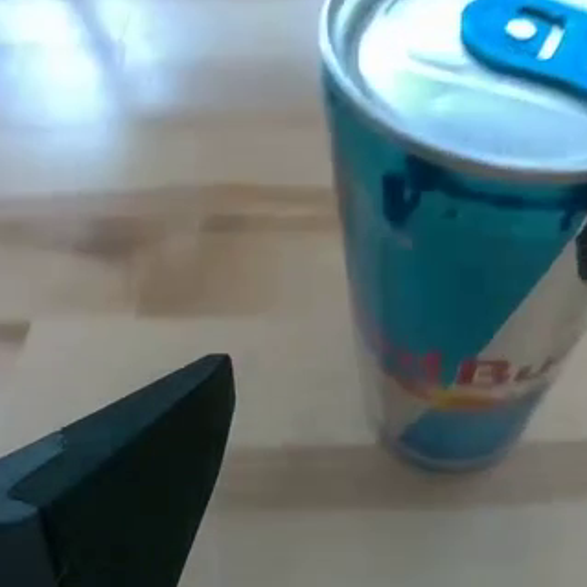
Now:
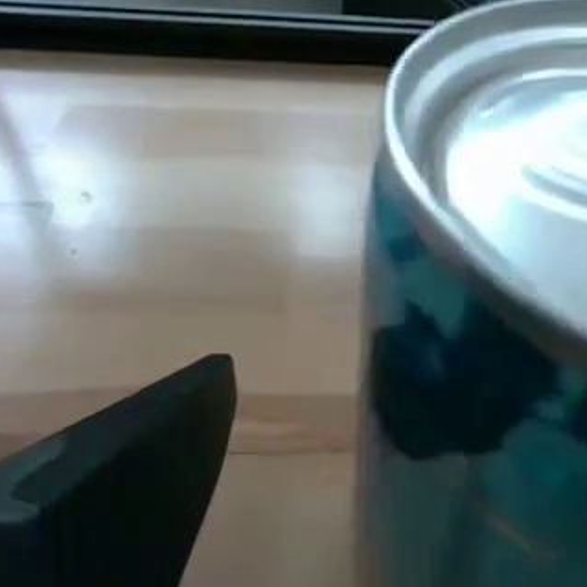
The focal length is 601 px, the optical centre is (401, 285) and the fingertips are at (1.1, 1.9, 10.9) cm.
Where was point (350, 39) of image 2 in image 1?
out of view
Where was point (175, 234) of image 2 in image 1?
[221, 65]
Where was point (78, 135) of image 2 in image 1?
out of view
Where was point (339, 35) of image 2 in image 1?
out of view
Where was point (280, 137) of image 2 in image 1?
out of view
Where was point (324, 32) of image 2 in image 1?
out of view
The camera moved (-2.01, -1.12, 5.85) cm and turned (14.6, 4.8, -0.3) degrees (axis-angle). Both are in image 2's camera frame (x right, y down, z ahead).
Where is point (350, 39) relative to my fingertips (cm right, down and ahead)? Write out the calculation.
Same point in image 1: out of view, so can't triangulate
Depth ~ 32.2 cm
Right of the camera = (x - centre x) * depth / focal length = (350 - 401) * 32.2 / 601 = -2.7 cm
Down from the camera = (y - centre y) * depth / focal length = (39 - 285) * 32.2 / 601 = -13.2 cm
From the fingertips = (right, down, depth) - fingertips = (-2.7, -13.2, 32.2) - (1.1, 1.9, 10.9) = (-3.8, -15.1, 21.3) cm
Between the fingers? no
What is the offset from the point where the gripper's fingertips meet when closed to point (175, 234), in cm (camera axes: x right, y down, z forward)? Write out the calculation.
Same point in image 1: (221, 65)
Lens distortion: small, but the point shifts too little to triangulate reliably
Depth ~ 22.8 cm
Right of the camera = (x - centre x) * depth / focal length = (175 - 401) * 22.8 / 601 = -8.6 cm
Down from the camera = (y - centre y) * depth / focal length = (234 - 285) * 22.8 / 601 = -1.9 cm
From the fingertips = (right, down, depth) - fingertips = (-8.6, -1.9, 22.8) - (1.1, 1.9, 10.9) = (-9.7, -3.8, 11.9) cm
Between the fingers? no
